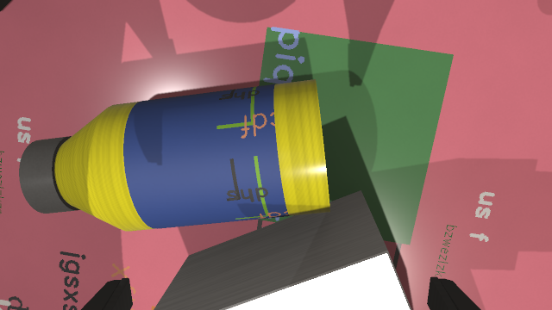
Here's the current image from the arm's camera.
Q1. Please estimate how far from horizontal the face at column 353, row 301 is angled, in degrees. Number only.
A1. 0

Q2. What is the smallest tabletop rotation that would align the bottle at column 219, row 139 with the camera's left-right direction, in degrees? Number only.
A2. 7

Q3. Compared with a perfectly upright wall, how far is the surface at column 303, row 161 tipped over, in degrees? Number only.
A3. 89

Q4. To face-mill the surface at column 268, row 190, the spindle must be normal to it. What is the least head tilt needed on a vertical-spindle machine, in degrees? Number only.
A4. 21

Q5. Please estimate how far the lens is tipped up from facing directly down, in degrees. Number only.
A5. 12

